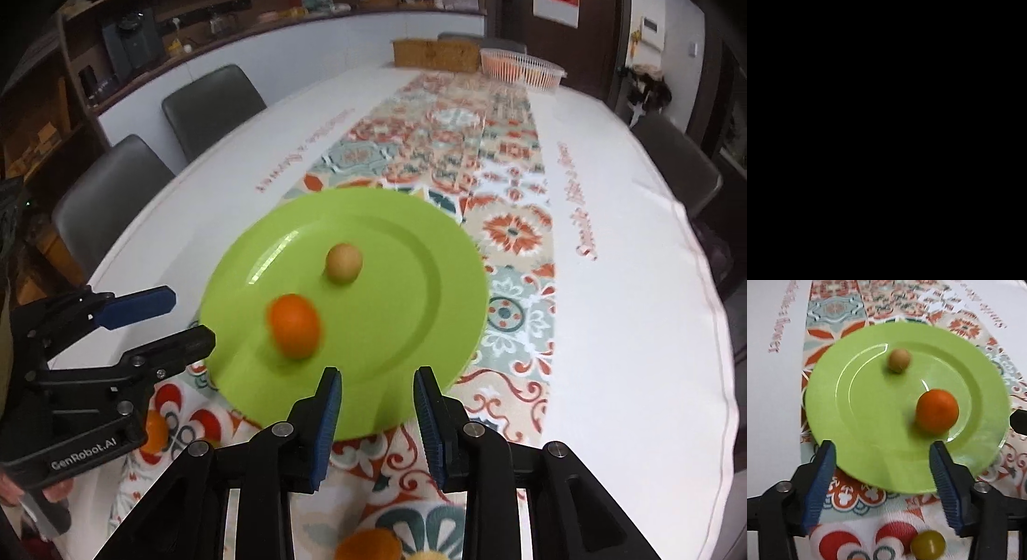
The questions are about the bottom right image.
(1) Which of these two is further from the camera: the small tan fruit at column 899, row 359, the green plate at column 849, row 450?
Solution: The small tan fruit.
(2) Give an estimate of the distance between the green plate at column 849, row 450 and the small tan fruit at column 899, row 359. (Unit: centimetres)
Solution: My estimate is 11.4 cm.
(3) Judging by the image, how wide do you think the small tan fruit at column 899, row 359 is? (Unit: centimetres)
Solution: roughly 2.5 cm
